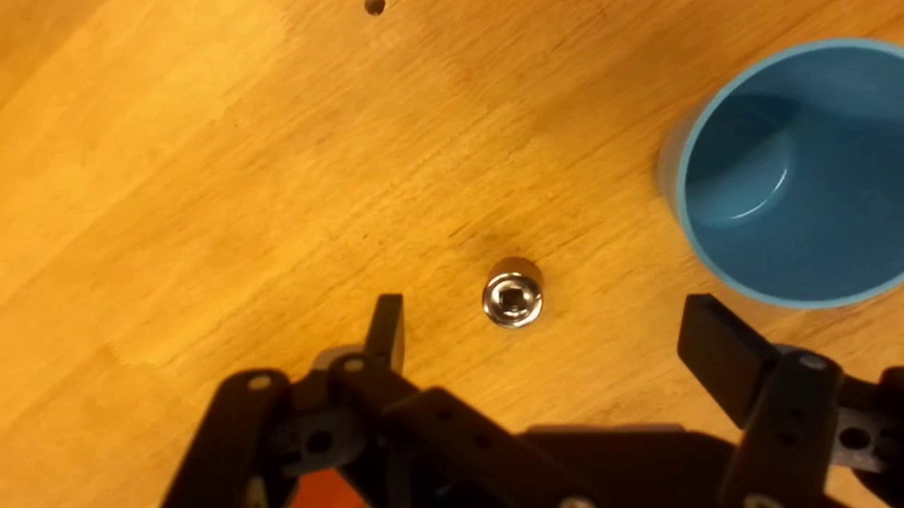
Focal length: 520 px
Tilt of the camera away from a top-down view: 17°
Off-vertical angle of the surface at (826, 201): 4°
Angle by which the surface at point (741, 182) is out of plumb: 87°
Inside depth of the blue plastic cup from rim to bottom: 8.7 cm
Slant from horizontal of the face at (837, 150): 87°
